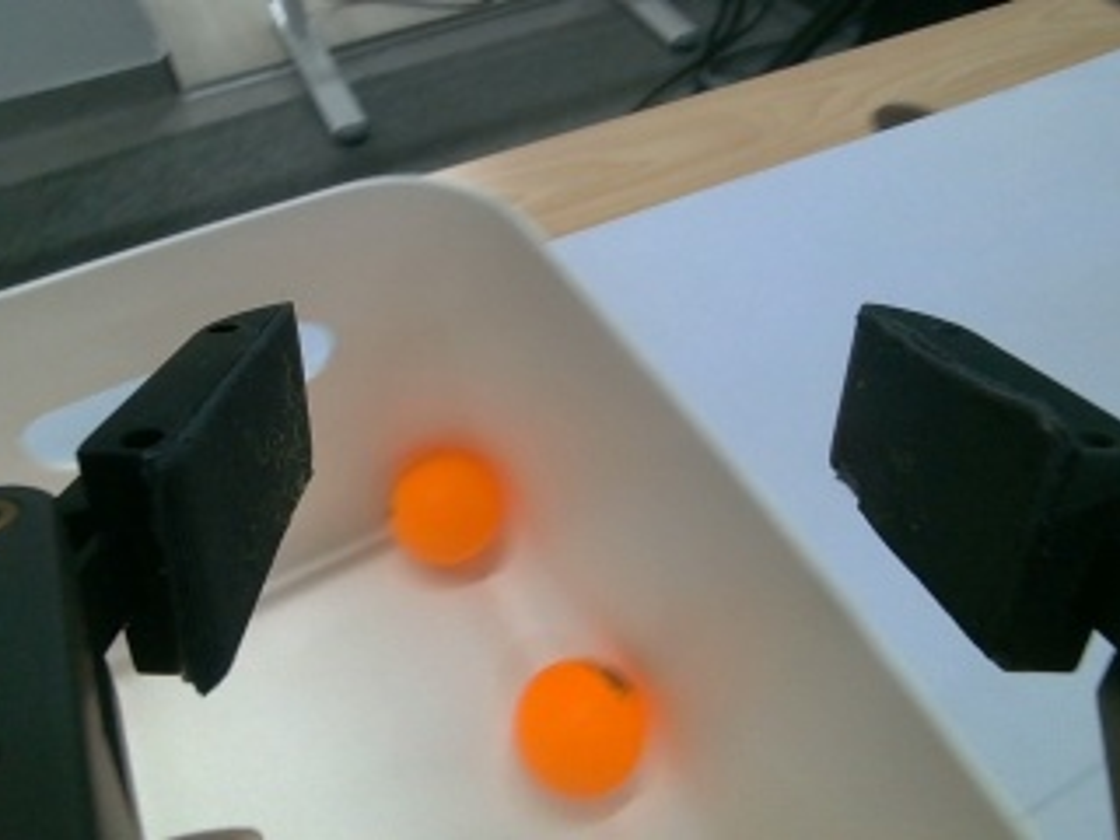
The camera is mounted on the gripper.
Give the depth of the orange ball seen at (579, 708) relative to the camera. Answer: 23.6 centimeters
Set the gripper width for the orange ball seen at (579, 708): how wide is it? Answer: 4.1 centimeters
